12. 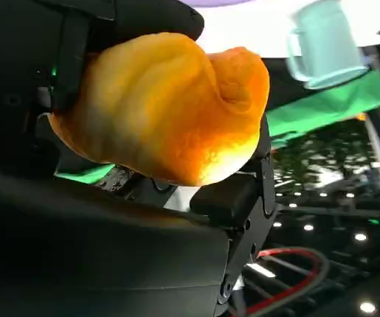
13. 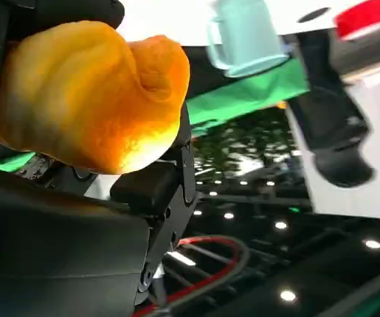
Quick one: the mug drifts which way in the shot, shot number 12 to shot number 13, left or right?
Left.
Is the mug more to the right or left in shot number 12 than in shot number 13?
Right.
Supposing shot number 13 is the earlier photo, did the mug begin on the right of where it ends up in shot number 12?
No.
